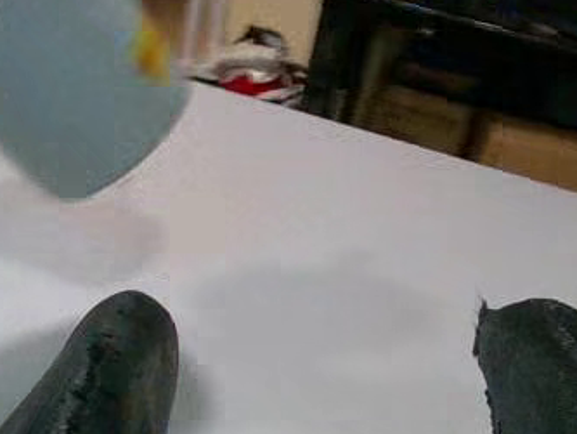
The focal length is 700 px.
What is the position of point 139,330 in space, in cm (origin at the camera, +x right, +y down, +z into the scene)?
(-1.8, 1.4, 8.5)

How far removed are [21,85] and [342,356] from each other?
0.585 feet

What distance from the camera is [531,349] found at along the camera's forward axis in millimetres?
80

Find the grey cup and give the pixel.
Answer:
(58, 51)

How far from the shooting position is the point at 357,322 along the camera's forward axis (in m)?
0.35

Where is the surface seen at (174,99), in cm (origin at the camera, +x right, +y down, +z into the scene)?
(-4.6, -4.6, 28.6)

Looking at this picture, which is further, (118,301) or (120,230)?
(120,230)

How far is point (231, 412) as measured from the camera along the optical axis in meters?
0.28

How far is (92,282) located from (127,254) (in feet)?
0.11

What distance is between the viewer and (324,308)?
361 millimetres

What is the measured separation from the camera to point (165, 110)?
0.28m

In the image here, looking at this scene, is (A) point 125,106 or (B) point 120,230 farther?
(B) point 120,230

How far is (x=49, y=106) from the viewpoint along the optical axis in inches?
9.86

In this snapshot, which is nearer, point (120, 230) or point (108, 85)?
point (108, 85)

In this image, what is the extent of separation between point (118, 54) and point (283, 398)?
0.489ft

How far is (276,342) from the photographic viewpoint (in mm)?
325

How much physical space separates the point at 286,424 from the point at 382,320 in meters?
0.10

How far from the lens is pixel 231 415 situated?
274 millimetres
